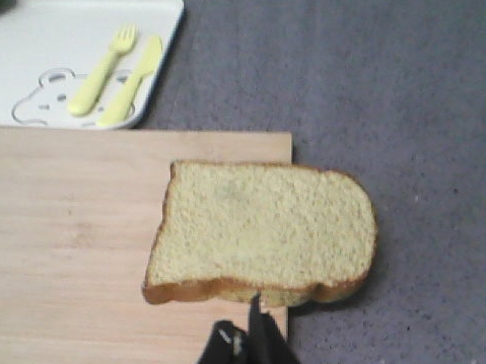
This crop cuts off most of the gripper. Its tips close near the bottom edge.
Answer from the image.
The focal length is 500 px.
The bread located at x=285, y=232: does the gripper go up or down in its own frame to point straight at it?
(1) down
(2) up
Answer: (1) down
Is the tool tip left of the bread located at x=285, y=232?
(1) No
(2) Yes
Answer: (2) Yes
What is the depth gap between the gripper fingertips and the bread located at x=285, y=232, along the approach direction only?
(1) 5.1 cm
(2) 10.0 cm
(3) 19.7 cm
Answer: (3) 19.7 cm
